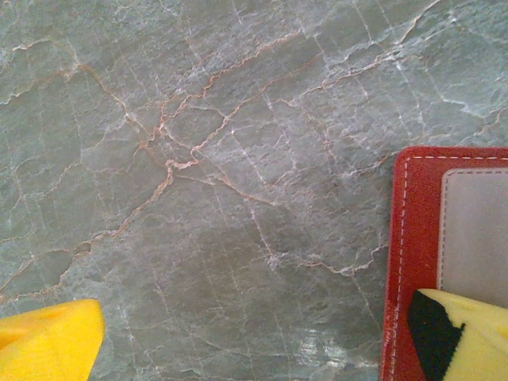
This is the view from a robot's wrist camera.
(1) Measure how far the red wallet sits above or below the gripper's centerline in the wrist view. Use centimeters.
Solution: 2 cm up
